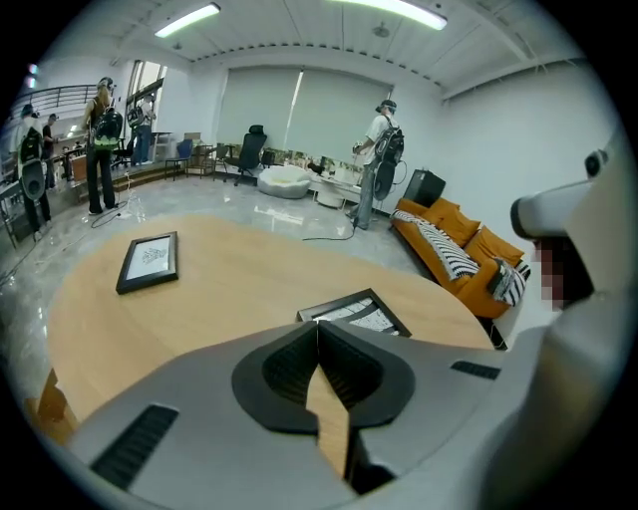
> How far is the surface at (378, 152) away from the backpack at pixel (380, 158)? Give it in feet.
0.2
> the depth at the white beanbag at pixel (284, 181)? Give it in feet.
7.5
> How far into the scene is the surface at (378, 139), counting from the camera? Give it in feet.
4.5
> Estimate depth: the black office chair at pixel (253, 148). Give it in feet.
7.7
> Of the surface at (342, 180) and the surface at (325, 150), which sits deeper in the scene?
surface at (325, 150)
